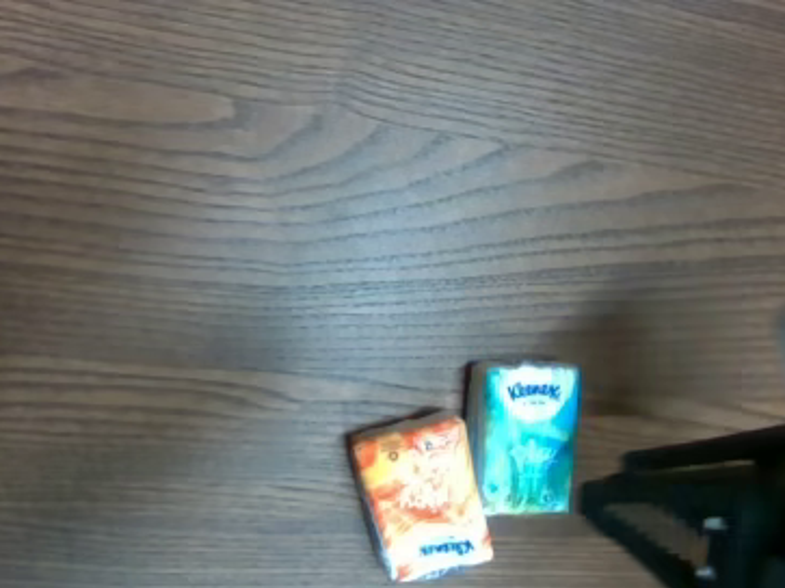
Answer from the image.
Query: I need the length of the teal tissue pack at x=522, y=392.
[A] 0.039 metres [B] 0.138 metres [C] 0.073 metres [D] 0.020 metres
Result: [C]
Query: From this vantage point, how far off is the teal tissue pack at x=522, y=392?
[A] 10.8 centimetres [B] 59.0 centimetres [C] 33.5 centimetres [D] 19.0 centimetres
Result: [C]
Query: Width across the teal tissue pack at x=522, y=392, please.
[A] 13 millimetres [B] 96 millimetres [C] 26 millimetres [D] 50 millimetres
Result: [D]
